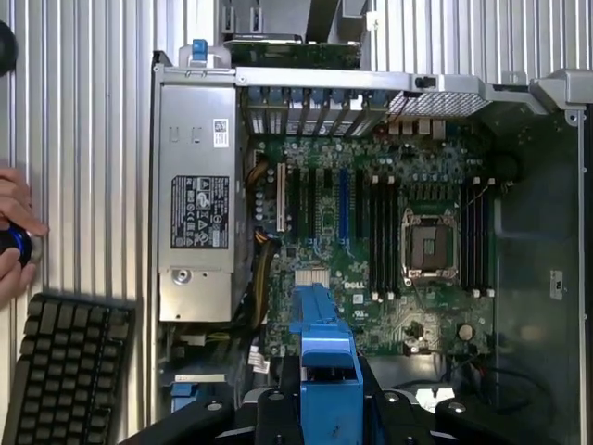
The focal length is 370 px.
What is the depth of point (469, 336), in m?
0.49
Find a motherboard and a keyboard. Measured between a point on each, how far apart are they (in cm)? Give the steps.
Motherboard: at (371, 232), depth ~ 48.0 cm
Keyboard: at (65, 371), depth ~ 44.2 cm
Offset across the image ~ 41.7 cm
Depth offset = 48.0 - 44.2 = 3.8 cm
Distance = sqrt(offset across the image**2 + depth offset**2) = sqrt(41.7**2 + 3.8**2) = 41.9 cm
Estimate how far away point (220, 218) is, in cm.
32.3
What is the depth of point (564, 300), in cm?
37.0
